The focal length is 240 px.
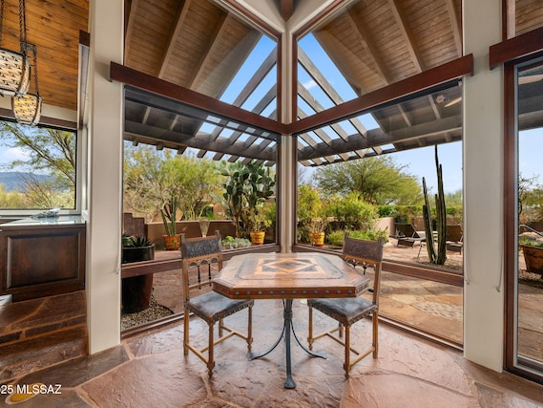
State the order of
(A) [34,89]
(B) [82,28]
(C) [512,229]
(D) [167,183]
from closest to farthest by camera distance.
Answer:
(C) [512,229], (D) [167,183], (B) [82,28], (A) [34,89]

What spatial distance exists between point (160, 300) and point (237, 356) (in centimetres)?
166

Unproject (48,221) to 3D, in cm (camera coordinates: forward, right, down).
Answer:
(348, -302, 23)

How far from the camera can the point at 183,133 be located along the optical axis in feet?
10.1

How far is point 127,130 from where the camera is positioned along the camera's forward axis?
2528mm

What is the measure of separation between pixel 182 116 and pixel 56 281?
2.58m

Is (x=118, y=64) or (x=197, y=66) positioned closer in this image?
(x=118, y=64)

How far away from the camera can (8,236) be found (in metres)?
2.86

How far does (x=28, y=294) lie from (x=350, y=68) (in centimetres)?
488

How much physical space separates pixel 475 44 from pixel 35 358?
178 inches

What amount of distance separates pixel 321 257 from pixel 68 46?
16.2 feet

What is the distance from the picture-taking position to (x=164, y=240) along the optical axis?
298cm

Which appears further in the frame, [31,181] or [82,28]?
[31,181]

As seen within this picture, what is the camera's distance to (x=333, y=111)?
3.18 m

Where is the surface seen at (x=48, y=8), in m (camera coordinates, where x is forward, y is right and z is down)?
(3.30, -2.86, -2.52)

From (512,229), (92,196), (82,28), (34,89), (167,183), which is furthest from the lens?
(34,89)

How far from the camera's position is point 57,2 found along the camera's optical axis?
326cm

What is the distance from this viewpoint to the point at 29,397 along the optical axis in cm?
173

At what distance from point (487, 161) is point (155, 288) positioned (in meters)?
4.08

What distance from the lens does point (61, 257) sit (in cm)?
319

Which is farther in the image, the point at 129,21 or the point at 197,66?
the point at 197,66

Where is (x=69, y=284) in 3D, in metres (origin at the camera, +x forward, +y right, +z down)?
(3.27, -2.58, 1.03)

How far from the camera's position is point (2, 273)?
2.82 metres
